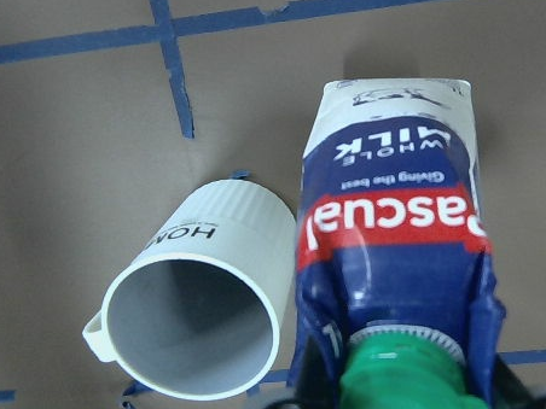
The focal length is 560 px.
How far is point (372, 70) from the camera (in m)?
0.311
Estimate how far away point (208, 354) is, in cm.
30.7
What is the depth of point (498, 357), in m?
0.139
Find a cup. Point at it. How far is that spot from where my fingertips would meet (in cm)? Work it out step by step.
Where the fingertips would meet: at (396, 361), depth ≈ 16.0 cm
Cup: at (190, 316), depth ≈ 32.3 cm
Ahead = object depth - fingertip depth = 32.3 - 16.0 = 16.3 cm
Right of the fingertips ≈ -10.7 cm
Down from the fingertips ≈ 3.3 cm
Straight-line distance = sqrt(ahead^2 + right^2 + down^2) = sqrt(16.3^2 + (-10.7)^2 + 3.3^2) = 19.8 cm
